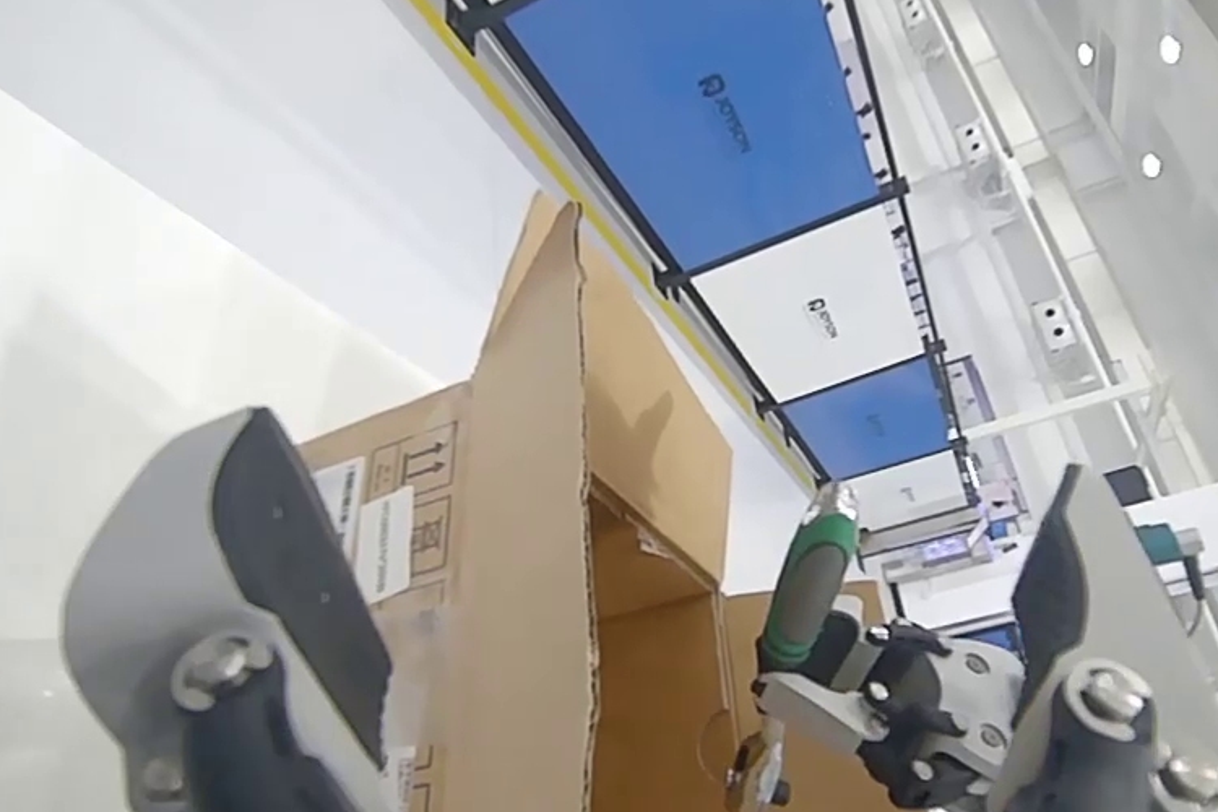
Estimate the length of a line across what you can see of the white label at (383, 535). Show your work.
True span: about 4.7 cm
Edges: (380, 600), (386, 496)
Span in the image = sqrt((386 - 380)^2 + (600 - 496)^2) = 104 px
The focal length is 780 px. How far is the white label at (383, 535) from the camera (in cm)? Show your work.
Distance from the camera = focal length * true span / span in the image = 780 * 4.7 / 104 = 35.2 cm
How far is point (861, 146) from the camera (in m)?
2.961
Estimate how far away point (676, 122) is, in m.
2.743
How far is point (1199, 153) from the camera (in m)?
6.215
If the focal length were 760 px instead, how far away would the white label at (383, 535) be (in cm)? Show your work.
Distance from the camera = focal length * true span / span in the image = 760 * 4.7 / 104 = 34.3 cm
